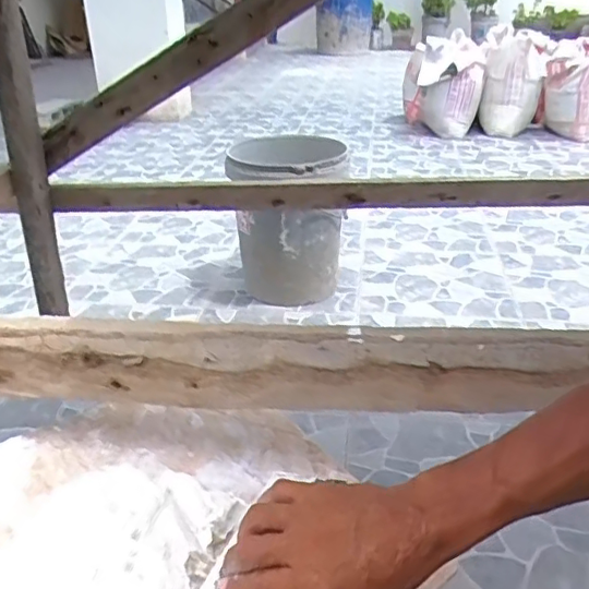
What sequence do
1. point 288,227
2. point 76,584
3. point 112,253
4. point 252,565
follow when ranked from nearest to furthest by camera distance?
point 252,565, point 76,584, point 288,227, point 112,253

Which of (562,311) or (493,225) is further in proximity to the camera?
(493,225)

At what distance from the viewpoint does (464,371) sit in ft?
1.722

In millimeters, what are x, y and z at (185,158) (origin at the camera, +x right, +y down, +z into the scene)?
(-491, -614, 2815)

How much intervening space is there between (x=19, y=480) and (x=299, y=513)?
30.9 centimetres

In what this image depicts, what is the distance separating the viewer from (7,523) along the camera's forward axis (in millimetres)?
535

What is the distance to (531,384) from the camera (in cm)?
51.9

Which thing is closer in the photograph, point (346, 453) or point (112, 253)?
point (346, 453)

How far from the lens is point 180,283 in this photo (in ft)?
5.496

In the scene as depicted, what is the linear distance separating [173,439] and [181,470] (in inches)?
1.78

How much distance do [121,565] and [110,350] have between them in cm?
17.7

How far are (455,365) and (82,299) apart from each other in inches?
48.65

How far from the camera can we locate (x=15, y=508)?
547mm

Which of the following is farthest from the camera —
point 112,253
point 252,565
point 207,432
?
point 112,253

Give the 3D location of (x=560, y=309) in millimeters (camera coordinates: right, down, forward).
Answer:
(650, 36, 1523)

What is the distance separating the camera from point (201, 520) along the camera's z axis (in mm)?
521

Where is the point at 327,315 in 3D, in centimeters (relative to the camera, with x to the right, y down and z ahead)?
(8.0, 5.1, 150.5)

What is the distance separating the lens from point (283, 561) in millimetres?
389

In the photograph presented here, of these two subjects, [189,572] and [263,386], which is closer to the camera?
[189,572]

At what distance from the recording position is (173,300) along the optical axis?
1.605m

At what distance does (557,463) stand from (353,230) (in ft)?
5.314

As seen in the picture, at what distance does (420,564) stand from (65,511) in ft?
1.037

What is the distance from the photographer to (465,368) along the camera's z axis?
20.64 inches
